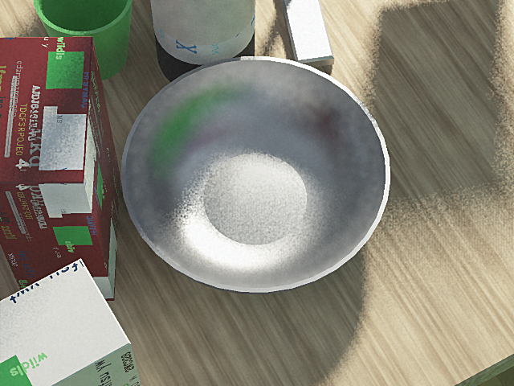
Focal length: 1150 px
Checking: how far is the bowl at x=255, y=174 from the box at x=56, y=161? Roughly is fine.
~0.22 meters.
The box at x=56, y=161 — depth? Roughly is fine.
~0.65 meters.
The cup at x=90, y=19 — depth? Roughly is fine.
~0.89 meters.
